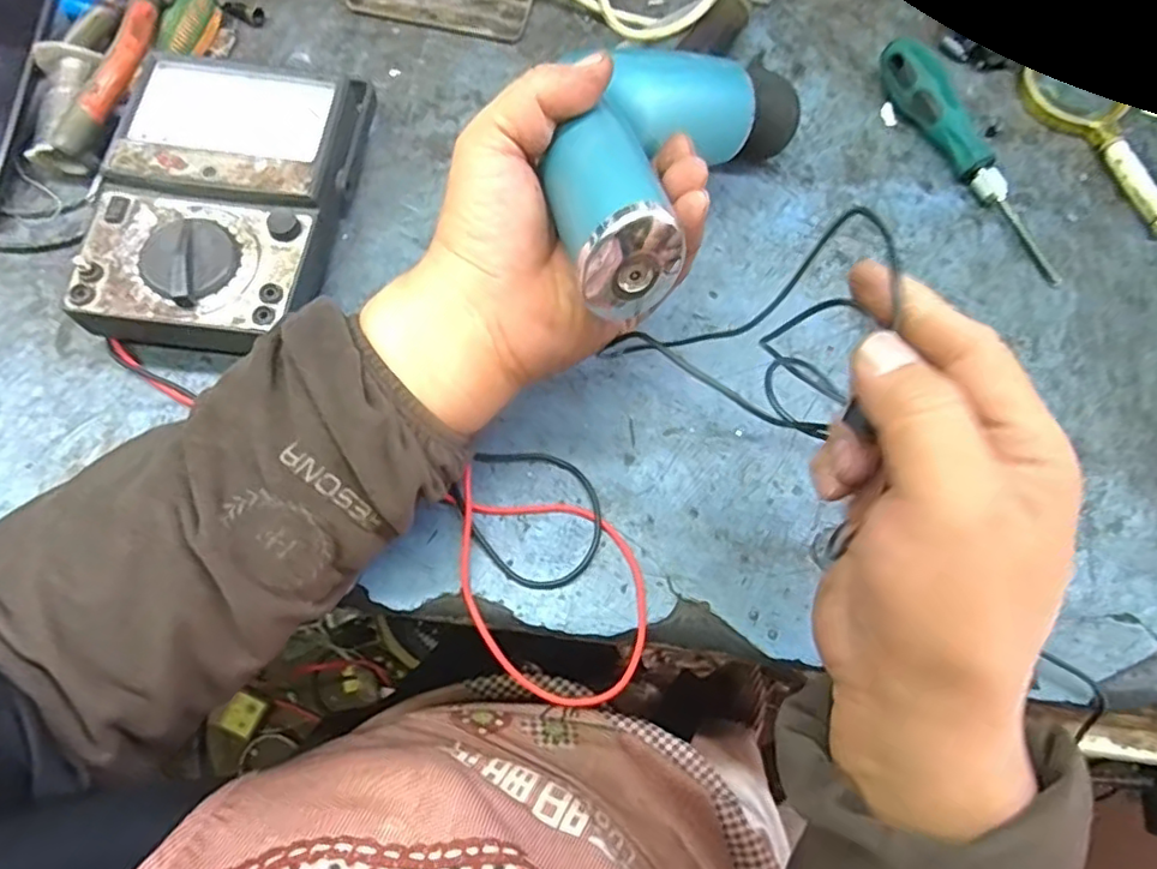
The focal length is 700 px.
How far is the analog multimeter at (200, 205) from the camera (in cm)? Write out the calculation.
Edges: (253, 65), (174, 348)
Physical size parallel to the image plane ≈ 16.2 cm
Apparent size = √((253 - 174)² + (348 - 65)²) = 294 px
Depth = focal length · physical size / apparent size = 700 · 16.2 / 294 = 38.6 cm
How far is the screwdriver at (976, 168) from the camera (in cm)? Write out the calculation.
Edges: (906, 39), (1051, 284)
Physical size parallel to the image plane ≈ 17.5 cm
Apparent size = √((1051 - 906)² + (284 - 39)²) = 285 px
Depth = focal length · physical size / apparent size = 700 · 17.5 / 285 = 43.0 cm
